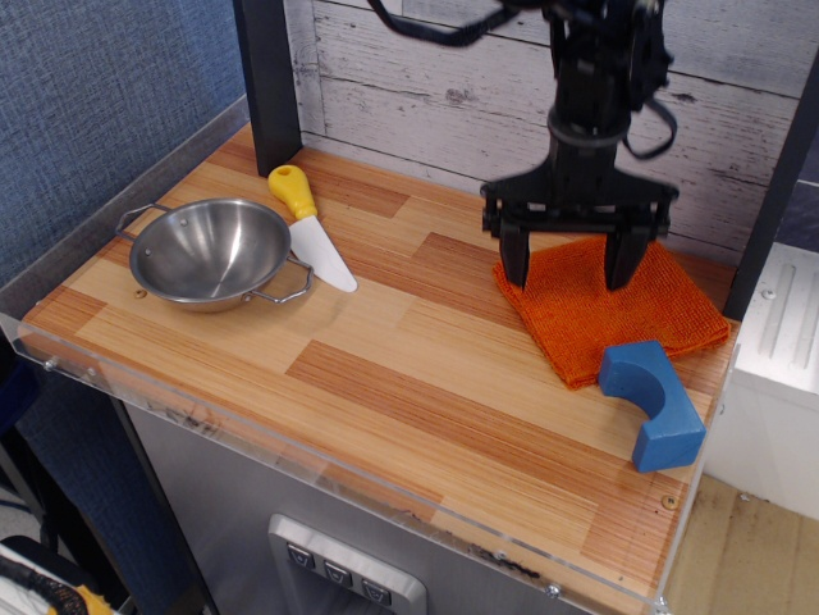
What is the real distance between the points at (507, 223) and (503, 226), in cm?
0.3
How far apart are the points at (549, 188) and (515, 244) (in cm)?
3.6
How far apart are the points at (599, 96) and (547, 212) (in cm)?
8.8
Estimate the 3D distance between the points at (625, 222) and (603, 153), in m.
0.055
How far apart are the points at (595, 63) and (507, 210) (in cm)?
9.7
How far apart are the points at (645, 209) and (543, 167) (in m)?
0.060
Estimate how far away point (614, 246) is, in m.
0.452
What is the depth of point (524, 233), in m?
0.424
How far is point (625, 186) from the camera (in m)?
0.416
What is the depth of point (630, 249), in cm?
42.7
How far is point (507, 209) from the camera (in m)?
0.425
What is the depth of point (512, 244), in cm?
43.1
